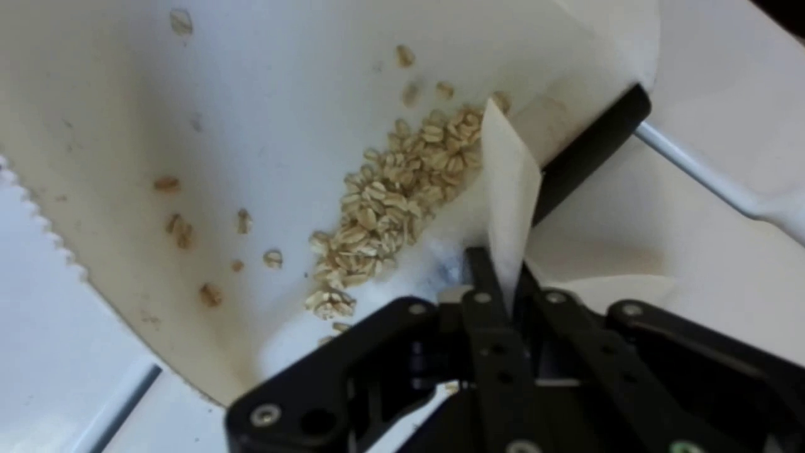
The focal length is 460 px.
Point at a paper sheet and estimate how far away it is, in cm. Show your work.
Location: (512, 168)
Endpoints: (489, 206), (535, 203)
Apparent span = √((535 - 489)² + (206 - 203)²) = 46 px
True span ≈ 1.5 cm
Depth = focal length · true span / apparent span = 460 · 1.5 / 46 = 15.0 cm
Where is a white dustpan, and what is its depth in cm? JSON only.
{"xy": [244, 106], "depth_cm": 17.6}
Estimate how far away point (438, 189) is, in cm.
17.5
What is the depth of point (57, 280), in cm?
16.5
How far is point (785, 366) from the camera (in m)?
0.10
